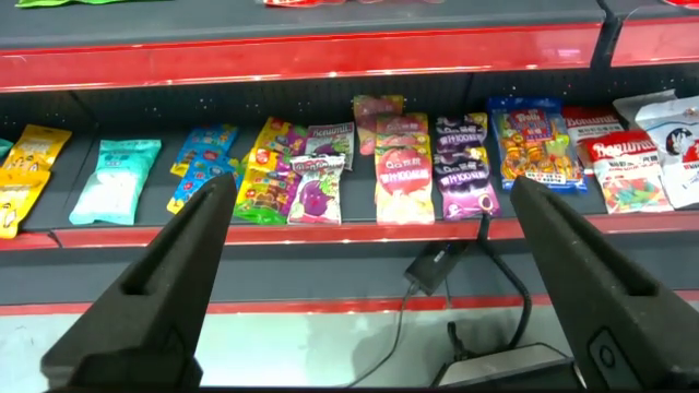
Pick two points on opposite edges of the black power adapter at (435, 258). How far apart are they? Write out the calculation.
Real size ≈ 9.5 cm
Edges: (424, 249), (450, 271)
Size in the image = √((450 − 424)² + (271 − 249)²) = 34 px
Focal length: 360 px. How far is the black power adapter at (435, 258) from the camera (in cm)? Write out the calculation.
Depth = focal length × real size ÷ size in the image = 360 × 9.5 ÷ 34 = 100.6 cm
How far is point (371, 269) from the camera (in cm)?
105.2
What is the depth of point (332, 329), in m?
1.075
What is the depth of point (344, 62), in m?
0.357
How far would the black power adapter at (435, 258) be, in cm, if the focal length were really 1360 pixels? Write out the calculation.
Depth = focal length × real size ÷ size in the image = 1360 × 9.5 ÷ 34 = 380.0 cm
